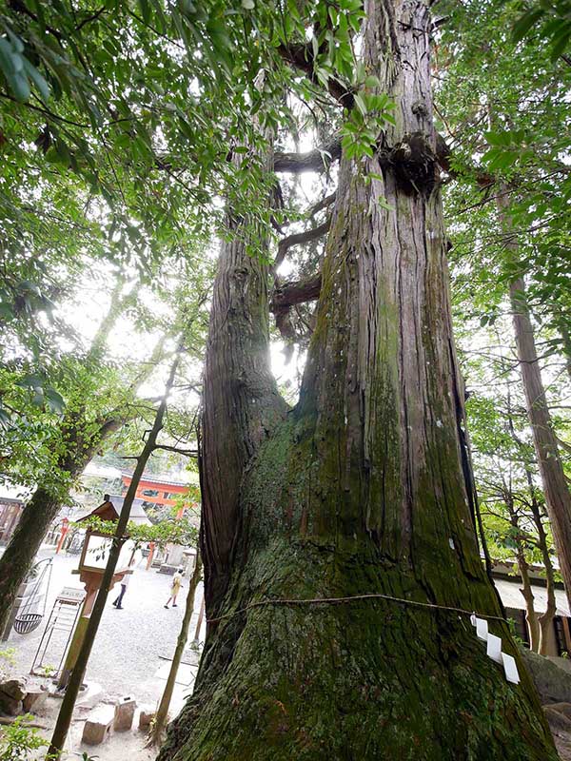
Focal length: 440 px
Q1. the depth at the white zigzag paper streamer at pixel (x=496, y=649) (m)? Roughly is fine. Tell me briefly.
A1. Around 1.9 m.

